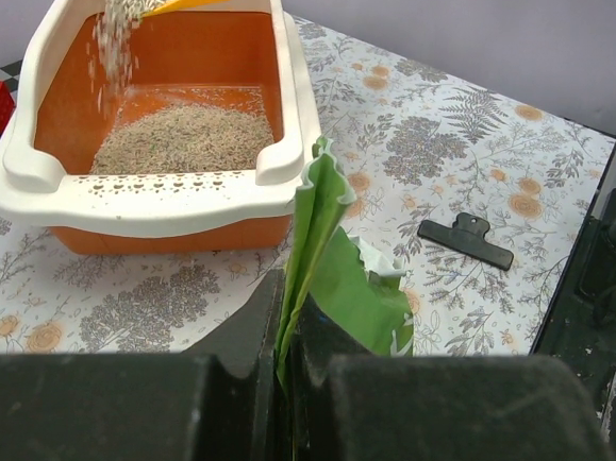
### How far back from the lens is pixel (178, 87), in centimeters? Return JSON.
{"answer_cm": 61.0}

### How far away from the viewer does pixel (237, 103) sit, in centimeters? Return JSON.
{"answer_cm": 59.7}

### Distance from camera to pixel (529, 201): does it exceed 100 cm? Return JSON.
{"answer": false}

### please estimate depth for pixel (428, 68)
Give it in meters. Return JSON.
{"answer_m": 0.721}

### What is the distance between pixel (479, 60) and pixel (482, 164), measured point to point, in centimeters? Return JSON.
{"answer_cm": 26.2}

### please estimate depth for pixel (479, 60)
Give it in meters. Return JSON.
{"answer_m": 0.717}

